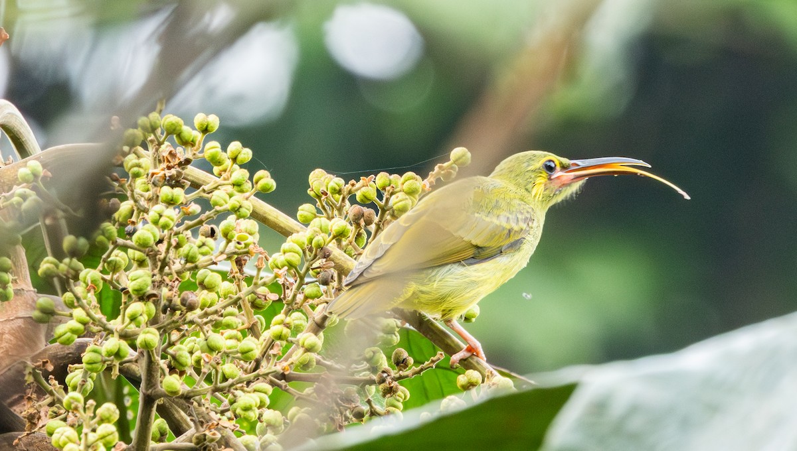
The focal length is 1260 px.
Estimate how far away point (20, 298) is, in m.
0.335
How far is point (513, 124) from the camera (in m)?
0.253
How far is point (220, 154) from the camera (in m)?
0.363
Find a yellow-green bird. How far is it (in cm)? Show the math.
Position in the image: (467, 239)
Edges: (340, 316), (640, 160)
Size in the image = √((640 - 340)² + (316 - 160)²) = 338 px
Actual size ≈ 14.0 cm
Depth = focal length × actual size / size in the image = 1260 × 14.0 / 338 = 52.2 cm
